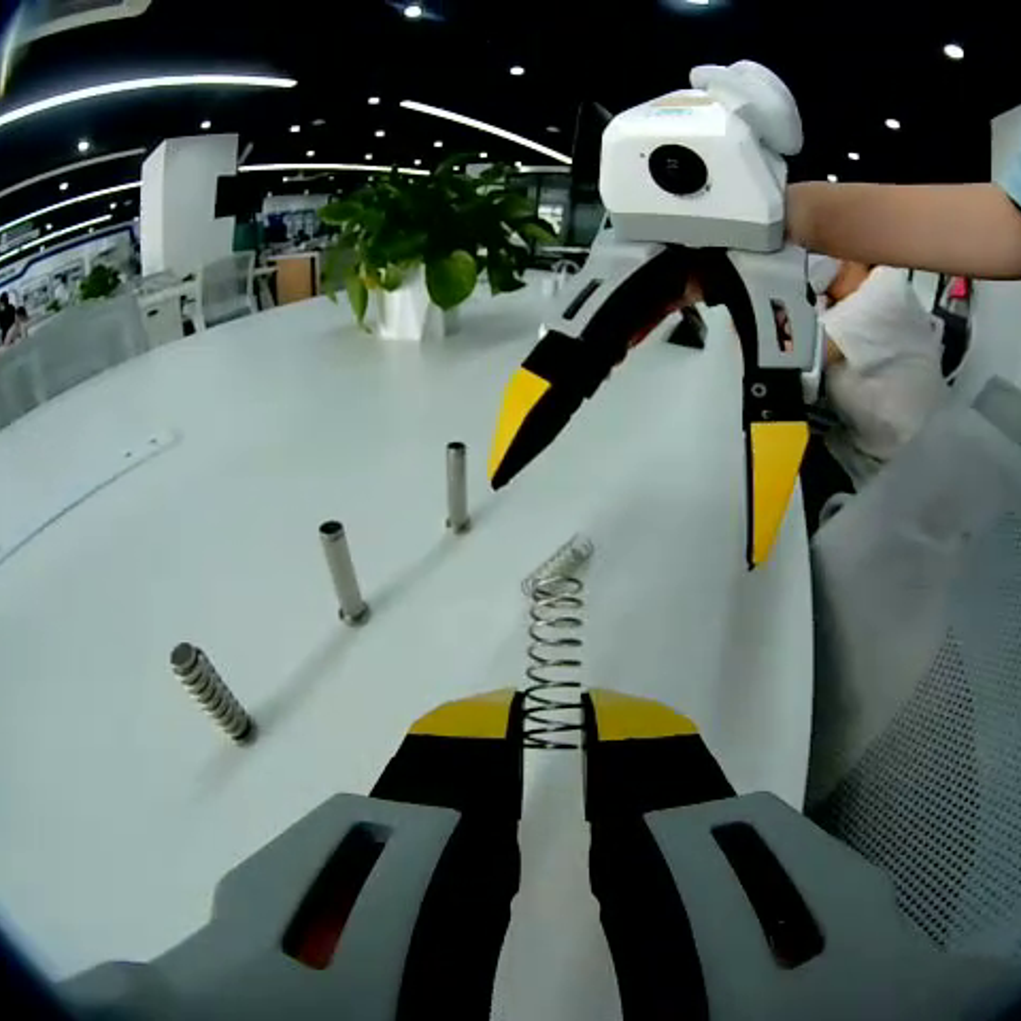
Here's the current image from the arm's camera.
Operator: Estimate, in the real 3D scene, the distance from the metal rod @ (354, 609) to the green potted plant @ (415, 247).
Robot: About 20in apart.
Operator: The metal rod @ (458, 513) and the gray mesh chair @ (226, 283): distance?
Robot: About 132in.
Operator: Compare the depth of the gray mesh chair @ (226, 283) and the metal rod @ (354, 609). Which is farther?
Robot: the gray mesh chair
